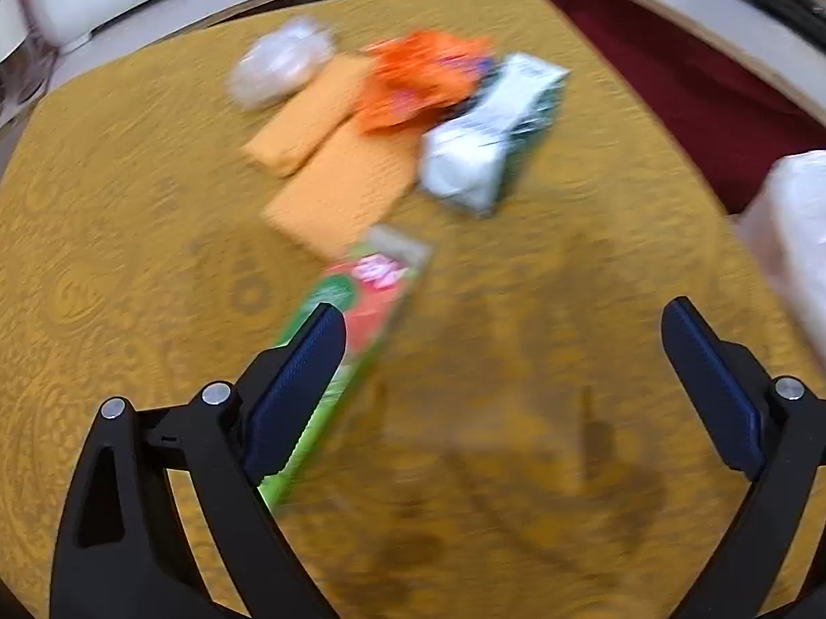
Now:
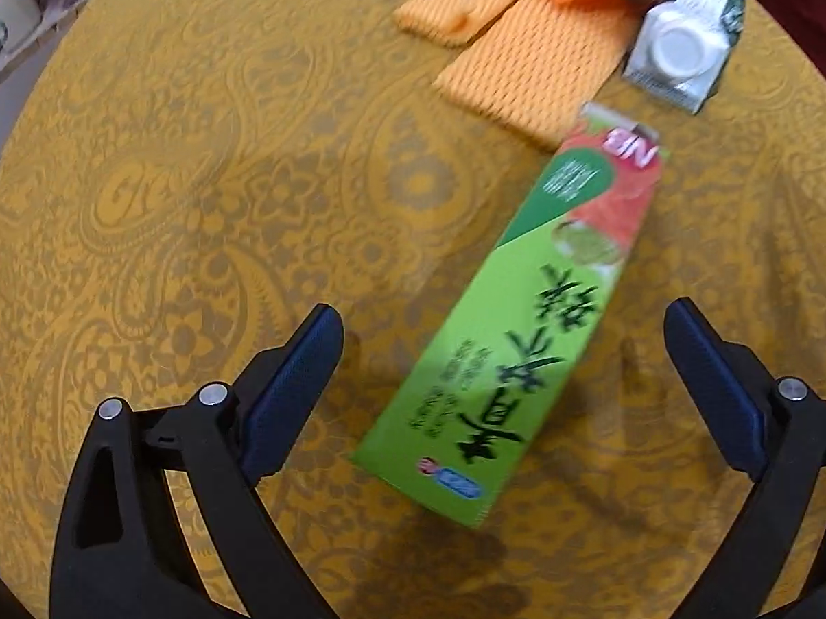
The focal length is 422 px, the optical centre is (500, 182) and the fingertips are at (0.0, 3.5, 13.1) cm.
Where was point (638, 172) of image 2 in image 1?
[375, 293]
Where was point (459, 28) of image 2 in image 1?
[284, 164]
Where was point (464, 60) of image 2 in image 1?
[288, 190]
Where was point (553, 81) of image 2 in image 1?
[349, 206]
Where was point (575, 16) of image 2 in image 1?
[377, 142]
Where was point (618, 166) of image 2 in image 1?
[362, 288]
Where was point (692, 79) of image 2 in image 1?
[463, 193]
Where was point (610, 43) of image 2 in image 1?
[407, 162]
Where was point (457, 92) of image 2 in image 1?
[280, 219]
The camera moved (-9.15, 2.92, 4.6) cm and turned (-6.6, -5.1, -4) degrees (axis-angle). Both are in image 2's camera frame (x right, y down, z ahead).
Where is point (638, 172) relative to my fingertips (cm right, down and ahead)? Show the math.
In image 1: (375, 293)
Lens distortion: small
Corrected for the turn = (375, 293) rotated by (6.6, 5.1, 4) degrees = (412, 233)
Shift in x = 412 − 638 = -226 px
Pixels from centre = 412 − 500 = -88 px
Depth = (focal length × move right − pixels from centre × move ahead) / shift = (422 × (-9.15) − (-88) × 4.6) / (-226) = (-3861.3 − (-404.8)) / (-226) = -3456.5 / (-226) = 15.3 cm
Right of the camera ≈ 5.2 cm
Down from the camera ≈ -0.4 cm
Offset = (right, down, depth) − fingertips = (5.2, -0.4, 15.3) − (0.0, 3.5, 13.1) = (5.2, -3.9, 2.2) cm
Between the fingers? no
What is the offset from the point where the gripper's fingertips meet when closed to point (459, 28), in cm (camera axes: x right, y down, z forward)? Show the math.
In image 1: (284, 164)
Lens distortion: too large to triangulate
Depth by eye ≈ 20.8 cm
Right of the camera ≈ -2.1 cm
Down from the camera ≈ -8.0 cm
Offset = (right, down, depth) − fingertips = (-2.1, -8.0, 20.8) − (0.0, 3.5, 13.1) = (-2.1, -11.5, 7.7) cm
Between the fingers? no
